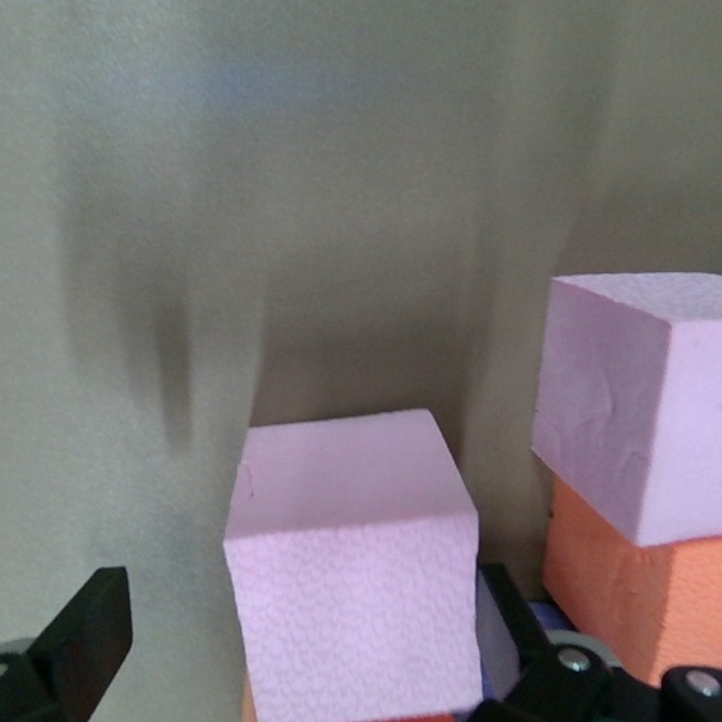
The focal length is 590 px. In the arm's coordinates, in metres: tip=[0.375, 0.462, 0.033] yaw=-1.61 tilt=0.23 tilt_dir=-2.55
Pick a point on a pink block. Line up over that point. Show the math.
Pink block: pixel (354, 563)
Spot straight below the gripper: (303, 573)
Error right in the image ≈ 0.010 m
Error up in the image ≈ 0.019 m
Image right, in the arm's axes = (cos(yaw), sin(yaw)) = (cos(-1.61), sin(-1.61)) = (-0.039, -0.999)
Image up, in the arm's axes = (-sin(yaw), cos(yaw)) = (0.999, -0.039)
Move = error right × image right + error up × image up = 0.010 × (-0.039, -0.999) + 0.019 × (0.999, -0.039) = (0.019, -0.011) m
New position = tip + move = (0.375, 0.462) + (0.019, -0.011) = (0.394, 0.451) m
Distance to move = √(0.019² + (-0.011)²) = 0.022 m
Lined up to begin with (within 0.02 m)? 0.022 ≥ 0.02, so no
